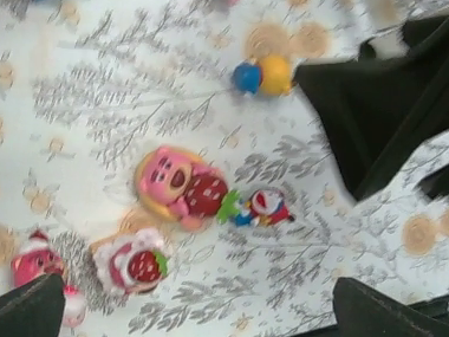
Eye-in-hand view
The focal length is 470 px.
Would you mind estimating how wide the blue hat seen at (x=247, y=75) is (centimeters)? About 2.1 centimetres.
